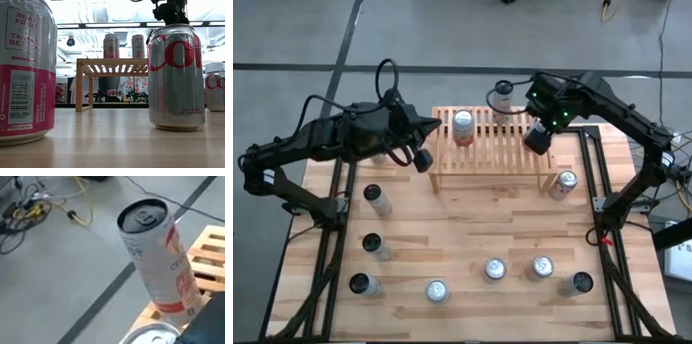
Q1. how far away is the point at (95, 309) from the camera in this shot
Use m.
A1. Around 2.08 metres

Q2. What's the depth of the point at (50, 309) in this frame? Use m.
A2. Around 2.22 metres

Q3. How much distance separates the camera from the point at (125, 324)? Use m.
A3. Around 1.91 metres

Q4. The point at (17, 286) — depth? Use m.
A4. Around 2.50 metres

Q5. So how far away from us is the point at (123, 331) in this picture? Use m.
A5. Around 1.88 metres

Q6. Less than 0.3 metres from the camera: is that where the point at (136, 244) is? Yes or no?
A6. No

